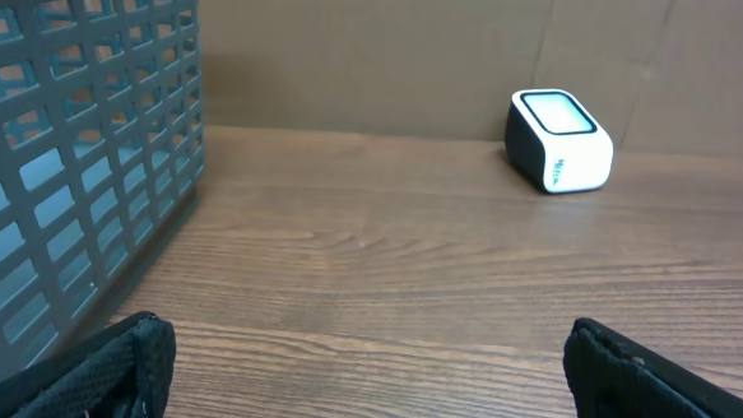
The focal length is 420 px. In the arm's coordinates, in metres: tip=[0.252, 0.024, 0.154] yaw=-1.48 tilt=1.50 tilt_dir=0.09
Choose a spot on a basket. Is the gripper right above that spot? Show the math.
Basket: at (79, 124)
Spot straight below the gripper: below the picture
Offset right in the picture ≈ -0.161 m
Offset up in the picture ≈ 0.153 m
Picture right, in the arm's axes = (cos(yaw), sin(yaw)) = (cos(-1.48), sin(-1.48)) = (0.091, -0.996)
Picture up, in the arm's axes = (-sin(yaw), cos(yaw)) = (0.996, 0.091)
Move = offset right · picture right + offset up · picture up = -0.161 · (0.091, -0.996) + 0.153 · (0.996, 0.091) = (0.138, 0.174) m
Goal = tip + move = (0.252, 0.024) + (0.138, 0.174) = (0.390, 0.198) m
Distance to move = √(0.138² + 0.174²) = 0.222 m
Lined up (within 0.02 m)? 0.222 ≥ 0.02, so no
